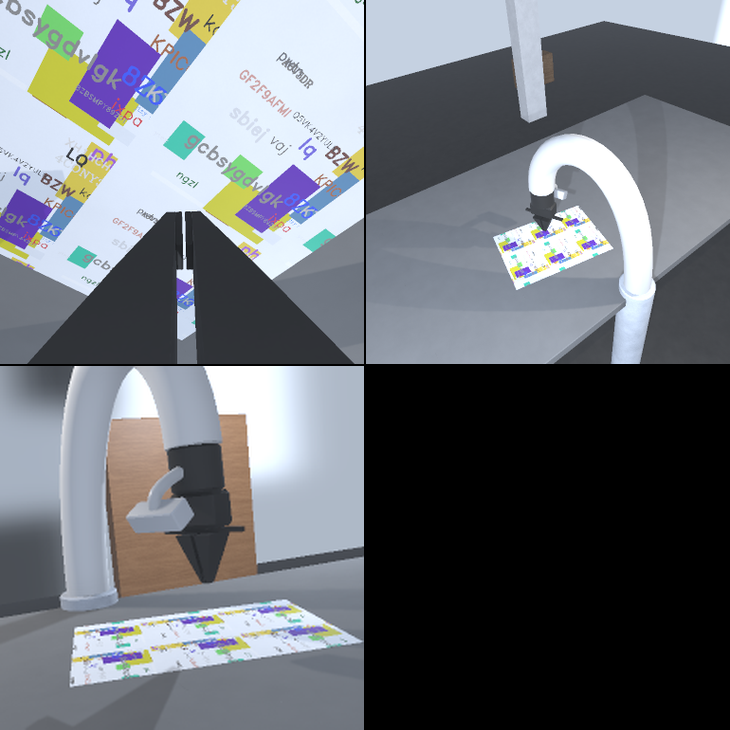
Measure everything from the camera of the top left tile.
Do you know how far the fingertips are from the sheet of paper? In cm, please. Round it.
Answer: 6
